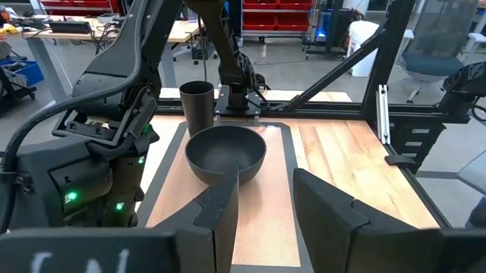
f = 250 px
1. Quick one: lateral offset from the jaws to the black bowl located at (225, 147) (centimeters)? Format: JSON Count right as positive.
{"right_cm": -5.4}
